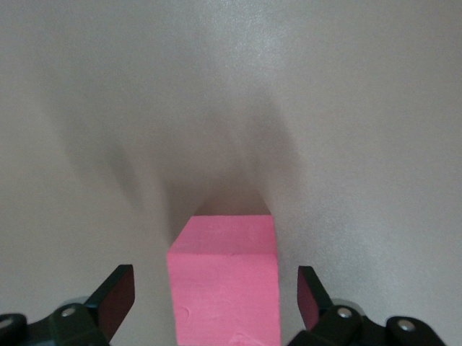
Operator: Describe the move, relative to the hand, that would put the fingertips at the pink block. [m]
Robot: 0.004 m right, then 0.020 m up, then 0.015 m back
